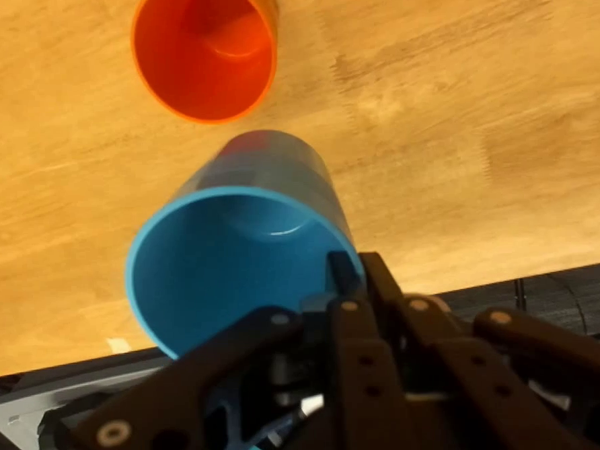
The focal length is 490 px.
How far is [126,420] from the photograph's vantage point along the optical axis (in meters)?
0.084

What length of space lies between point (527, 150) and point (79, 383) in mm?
1042

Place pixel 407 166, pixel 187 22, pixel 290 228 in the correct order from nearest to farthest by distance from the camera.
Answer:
pixel 290 228 → pixel 187 22 → pixel 407 166

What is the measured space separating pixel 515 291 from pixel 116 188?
108.1cm

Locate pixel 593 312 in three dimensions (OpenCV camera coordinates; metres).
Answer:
(0.770, 0.231, 1.343)

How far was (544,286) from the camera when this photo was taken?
4.276ft

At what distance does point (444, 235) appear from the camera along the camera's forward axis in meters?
0.402

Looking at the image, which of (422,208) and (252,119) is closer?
(252,119)

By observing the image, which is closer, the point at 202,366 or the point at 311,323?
the point at 202,366

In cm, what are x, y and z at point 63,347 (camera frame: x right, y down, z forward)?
(-26.4, 13.7, 53.5)

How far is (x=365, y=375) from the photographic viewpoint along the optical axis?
93 mm

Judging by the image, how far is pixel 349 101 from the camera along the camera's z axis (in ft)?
1.141

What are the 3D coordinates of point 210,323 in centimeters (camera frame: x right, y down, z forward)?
(-3.5, 3.9, 19.0)

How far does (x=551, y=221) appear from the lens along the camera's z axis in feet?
1.264

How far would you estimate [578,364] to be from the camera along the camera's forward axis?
107 mm

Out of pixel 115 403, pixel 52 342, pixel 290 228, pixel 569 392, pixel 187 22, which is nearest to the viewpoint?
pixel 115 403

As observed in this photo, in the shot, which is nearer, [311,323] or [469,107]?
[311,323]

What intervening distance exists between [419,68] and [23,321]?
1.545 feet

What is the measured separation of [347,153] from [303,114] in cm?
4.5

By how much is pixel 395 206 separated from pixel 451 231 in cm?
5.0

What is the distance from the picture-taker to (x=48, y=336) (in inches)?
20.81

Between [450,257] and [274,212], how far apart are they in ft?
0.727

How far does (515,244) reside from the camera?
0.400m
